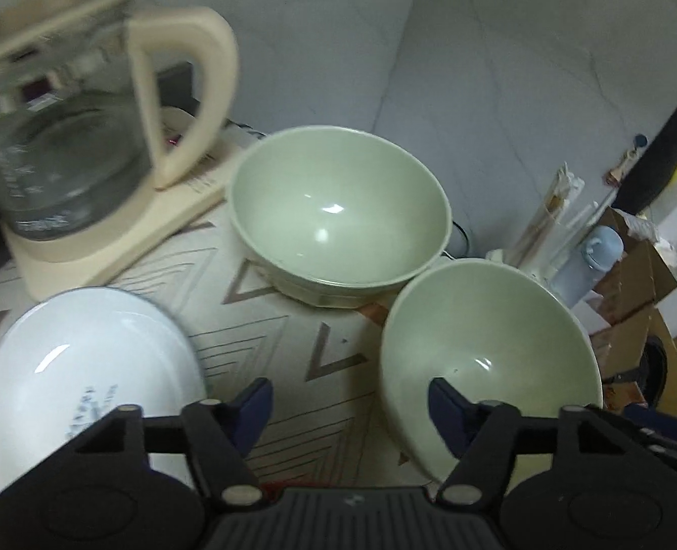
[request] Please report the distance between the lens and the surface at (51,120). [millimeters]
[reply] roughly 153 millimeters
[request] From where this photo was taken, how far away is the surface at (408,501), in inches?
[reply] roughly 2.2 inches
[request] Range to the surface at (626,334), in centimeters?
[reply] roughly 69.7 centimeters
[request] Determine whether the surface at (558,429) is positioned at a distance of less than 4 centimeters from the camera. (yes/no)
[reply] no
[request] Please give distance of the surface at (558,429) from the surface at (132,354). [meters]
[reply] roughly 0.243 meters
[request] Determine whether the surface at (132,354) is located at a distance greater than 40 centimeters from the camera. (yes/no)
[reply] no
